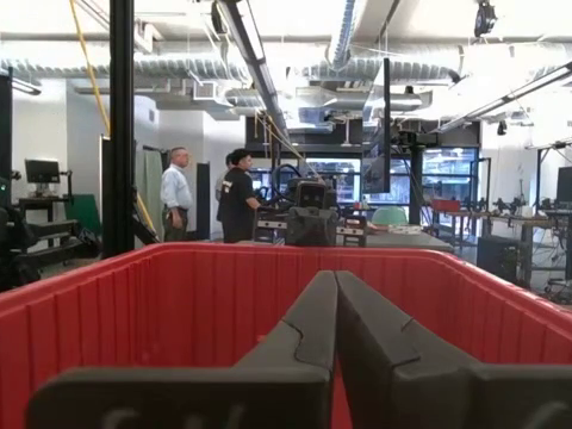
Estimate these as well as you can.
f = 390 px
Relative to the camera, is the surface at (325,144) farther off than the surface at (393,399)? yes
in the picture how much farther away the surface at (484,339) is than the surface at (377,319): About 30.6 centimetres.
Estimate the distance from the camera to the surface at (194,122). Approximately 552.6 centimetres.
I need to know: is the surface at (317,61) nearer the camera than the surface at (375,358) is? no
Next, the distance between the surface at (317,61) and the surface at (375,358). About 506.8 centimetres apart.
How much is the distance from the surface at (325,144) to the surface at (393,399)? Looks like 557.3 centimetres.
